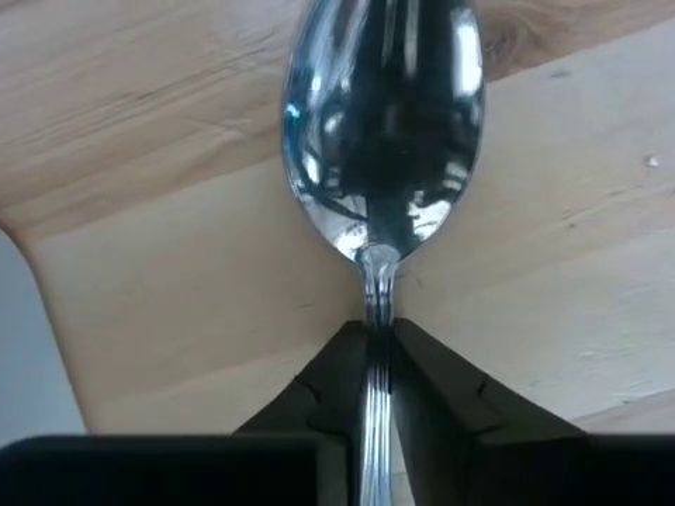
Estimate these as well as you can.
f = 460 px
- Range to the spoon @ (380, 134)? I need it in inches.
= 3.6
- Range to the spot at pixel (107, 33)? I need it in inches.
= 3.5
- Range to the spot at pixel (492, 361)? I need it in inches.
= 4.4
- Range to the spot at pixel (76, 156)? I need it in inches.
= 3.7
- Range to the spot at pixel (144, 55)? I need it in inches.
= 3.6
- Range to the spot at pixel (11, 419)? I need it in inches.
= 4.2
